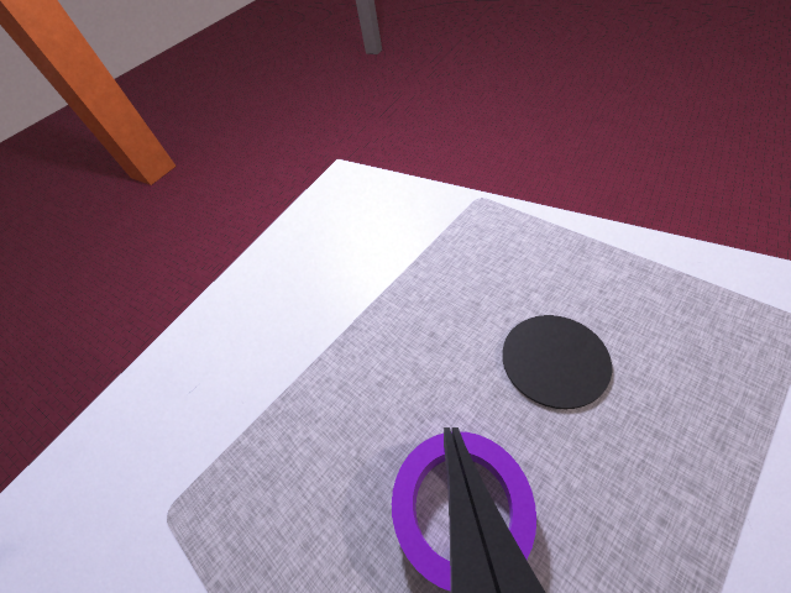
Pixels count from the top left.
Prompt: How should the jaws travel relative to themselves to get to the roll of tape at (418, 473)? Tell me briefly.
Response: About 0.3 inches left, 4.0 inches down and 4.8 inches forward.

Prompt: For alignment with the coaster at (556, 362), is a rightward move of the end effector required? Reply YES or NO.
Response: YES

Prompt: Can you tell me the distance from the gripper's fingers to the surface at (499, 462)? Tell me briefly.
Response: 6.4 inches from the fingertips.

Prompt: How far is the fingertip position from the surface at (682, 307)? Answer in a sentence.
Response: That's about 13.7 inches.

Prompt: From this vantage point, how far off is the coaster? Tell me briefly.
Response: About 14.2 inches from the camera.

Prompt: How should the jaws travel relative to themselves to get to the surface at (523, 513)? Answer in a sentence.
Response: The fingertips need to go 2.7 inches right, 4.5 inches down and 3.7 inches forward.

